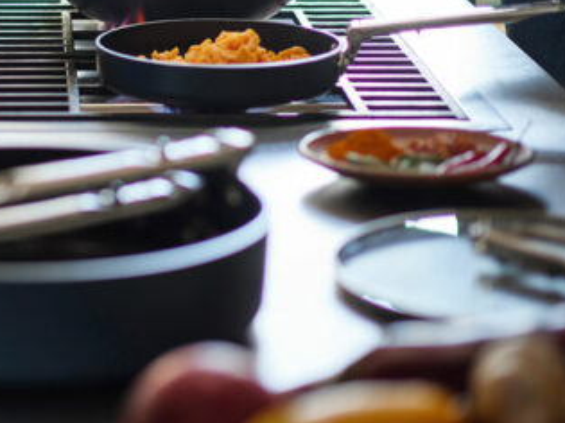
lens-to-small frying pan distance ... 6 ft
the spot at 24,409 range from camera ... 5 ft
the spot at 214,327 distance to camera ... 5 ft
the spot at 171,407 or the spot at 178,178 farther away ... the spot at 178,178
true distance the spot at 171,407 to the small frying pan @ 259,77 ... 2 ft
